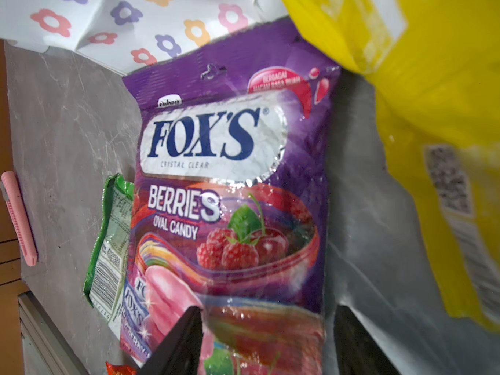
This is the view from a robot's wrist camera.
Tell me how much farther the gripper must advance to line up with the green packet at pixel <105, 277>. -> 0.084 m
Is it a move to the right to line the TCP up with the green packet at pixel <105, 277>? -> no
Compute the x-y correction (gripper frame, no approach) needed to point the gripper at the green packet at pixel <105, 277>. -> left 0.128 m, down 0.069 m
